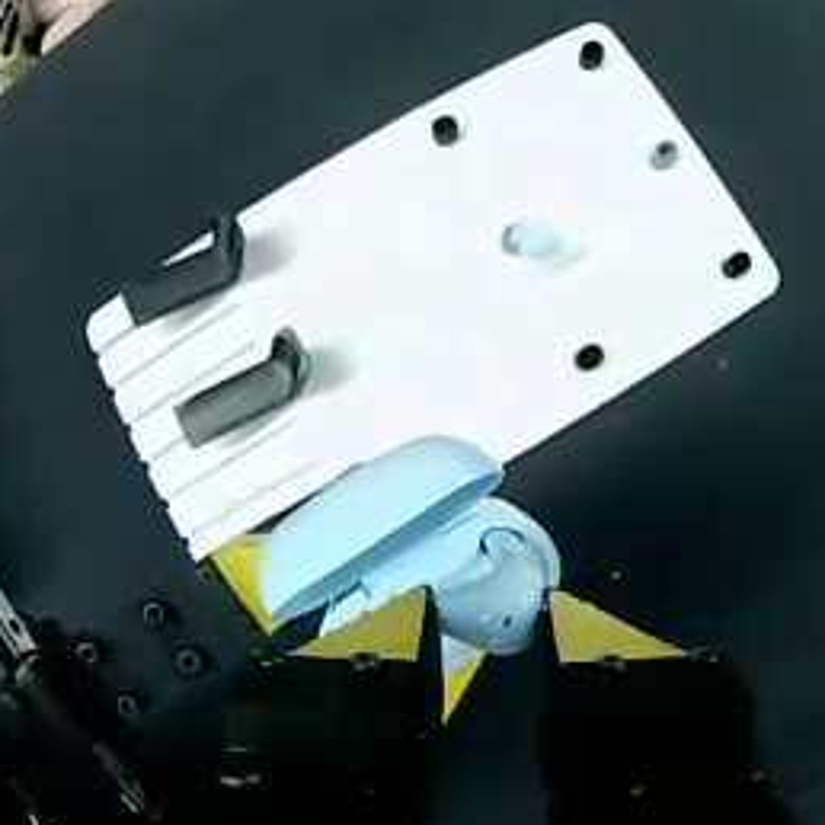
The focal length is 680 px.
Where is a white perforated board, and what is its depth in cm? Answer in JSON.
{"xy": [446, 327], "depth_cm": 29.1}
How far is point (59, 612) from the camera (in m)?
0.28
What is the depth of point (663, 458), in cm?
29.1
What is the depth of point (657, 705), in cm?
7.5
